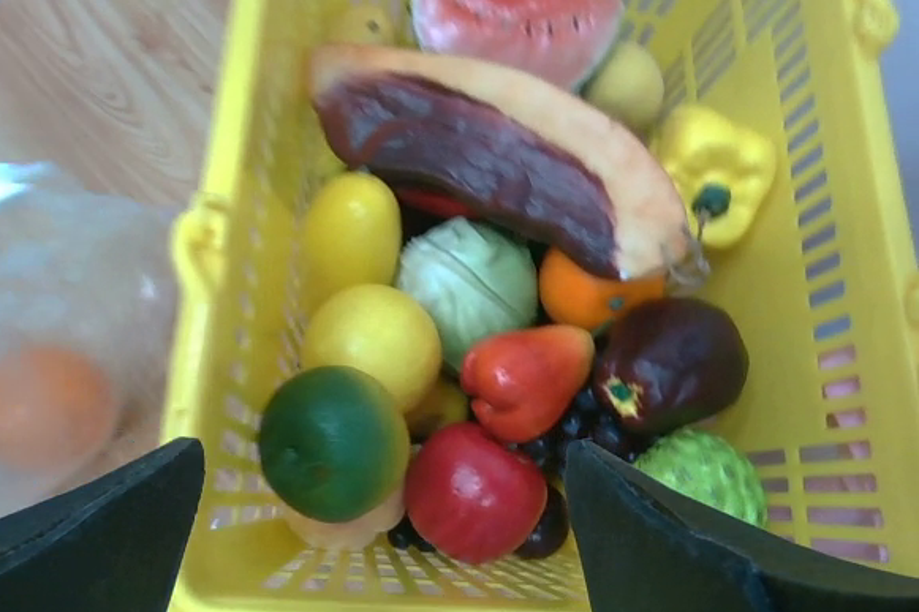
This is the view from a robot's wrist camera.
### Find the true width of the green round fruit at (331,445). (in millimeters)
71mm wide.

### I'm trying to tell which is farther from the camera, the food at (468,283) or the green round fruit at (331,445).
It's the food.

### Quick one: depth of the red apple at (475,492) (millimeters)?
The depth is 335mm.

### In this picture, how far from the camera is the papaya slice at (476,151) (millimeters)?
Around 359mm.

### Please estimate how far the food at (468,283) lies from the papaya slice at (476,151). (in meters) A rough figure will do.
It's about 0.08m.

